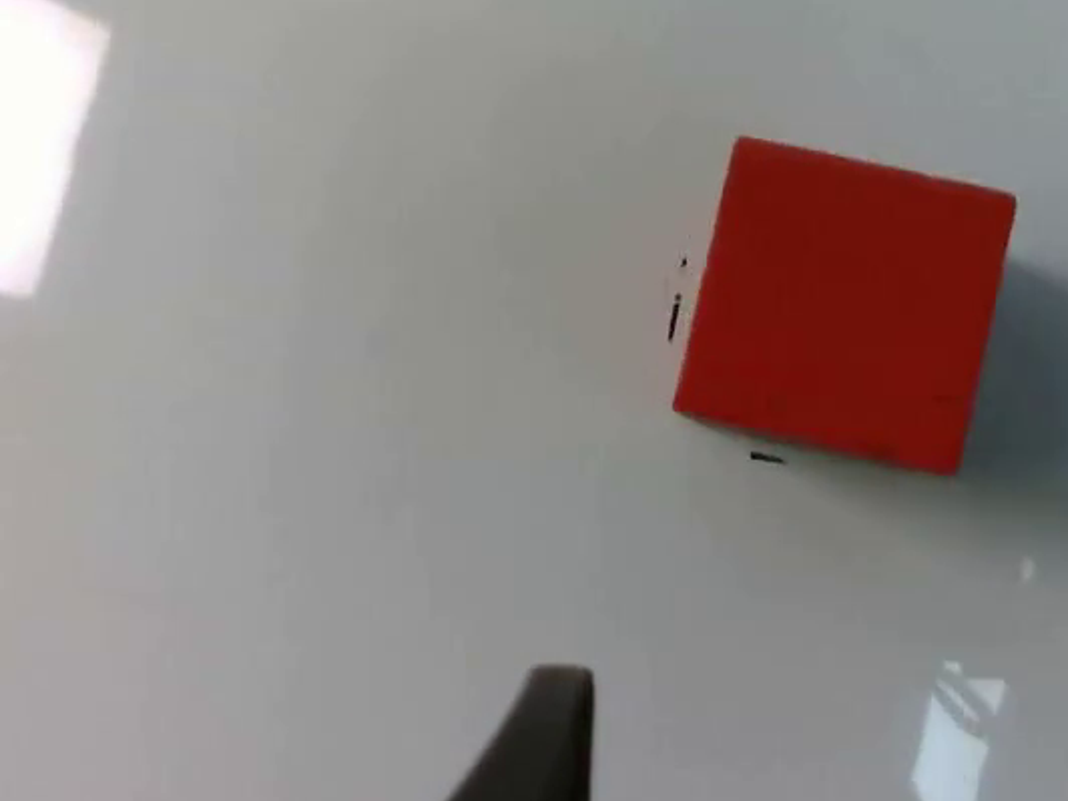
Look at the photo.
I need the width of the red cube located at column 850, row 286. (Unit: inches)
1.9in

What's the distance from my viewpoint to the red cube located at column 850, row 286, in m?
0.204m

